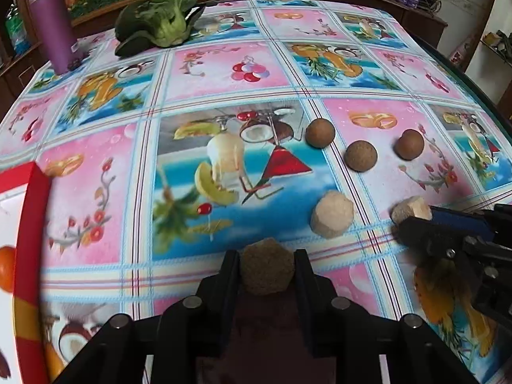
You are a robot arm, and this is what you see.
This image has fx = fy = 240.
Measure the tan faceted fruit block at pixel (267, 267) to the green leafy vegetable at pixel (160, 22), straight line. Use millimeters. A rough figure will do.
Answer: 311 millimeters.
How wide is the tan faceted fruit block at pixel (267, 267), so I know how far to open the claw (millimeters)? A rough figure will do.
Answer: 25 millimeters.
So how far away from us is the tan faceted fruit block at pixel (267, 267) in this picture (millimeters)? A rough figure will do.
Answer: 109 millimeters.
Compute the depth of the green leafy vegetable at pixel (160, 22) in camera coordinates. Use millimeters. A rough figure will do.
Answer: 228 millimeters.
